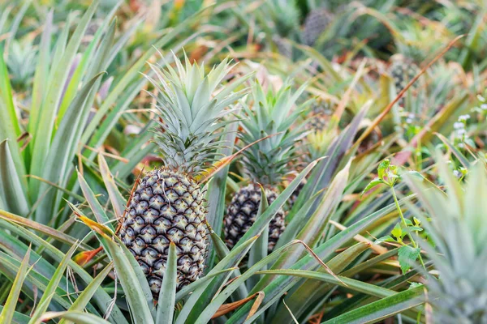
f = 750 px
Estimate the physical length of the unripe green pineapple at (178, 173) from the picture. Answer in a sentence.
The actual length of the unripe green pineapple at (178, 173) is close to 315 millimeters.

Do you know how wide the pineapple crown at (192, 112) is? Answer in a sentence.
The pineapple crown at (192, 112) is roughly 147 millimeters across.

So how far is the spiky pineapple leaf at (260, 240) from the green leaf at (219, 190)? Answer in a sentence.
As the crow flies, the spiky pineapple leaf at (260, 240) to the green leaf at (219, 190) is 111 millimeters.

